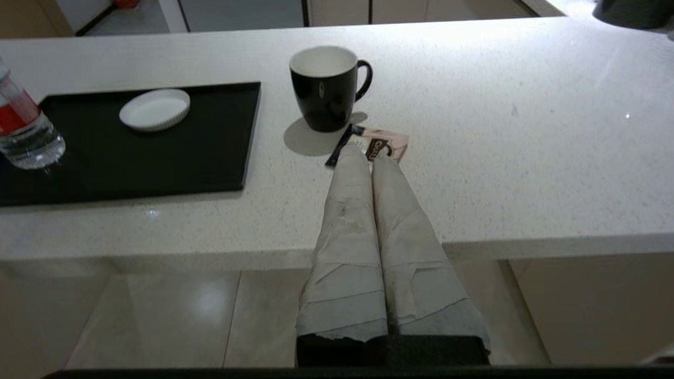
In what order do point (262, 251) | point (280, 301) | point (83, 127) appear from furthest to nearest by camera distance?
point (280, 301) > point (83, 127) > point (262, 251)

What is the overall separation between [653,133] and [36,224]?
769mm

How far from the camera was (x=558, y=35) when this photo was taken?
0.654 m

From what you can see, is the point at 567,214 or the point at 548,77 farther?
the point at 548,77

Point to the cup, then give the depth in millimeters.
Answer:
[325,88], 427 millimeters

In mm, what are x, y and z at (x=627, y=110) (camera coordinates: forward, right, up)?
(499, 425, 116)

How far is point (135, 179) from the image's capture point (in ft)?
1.382

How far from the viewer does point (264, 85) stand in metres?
0.556

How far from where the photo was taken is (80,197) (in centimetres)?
39.9

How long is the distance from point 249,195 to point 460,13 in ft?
4.704

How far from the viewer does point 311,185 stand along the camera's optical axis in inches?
16.11

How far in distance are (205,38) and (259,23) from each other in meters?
1.355

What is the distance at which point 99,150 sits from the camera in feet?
1.492

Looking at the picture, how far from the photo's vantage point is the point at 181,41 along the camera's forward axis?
0.664 m

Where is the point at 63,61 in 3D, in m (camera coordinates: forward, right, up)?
(0.620, -0.488, 0.228)

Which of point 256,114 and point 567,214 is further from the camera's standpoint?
point 256,114

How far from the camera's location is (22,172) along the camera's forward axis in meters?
0.433

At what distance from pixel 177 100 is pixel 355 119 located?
10.39 inches

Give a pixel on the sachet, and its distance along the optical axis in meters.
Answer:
(390, 145), 0.454 meters
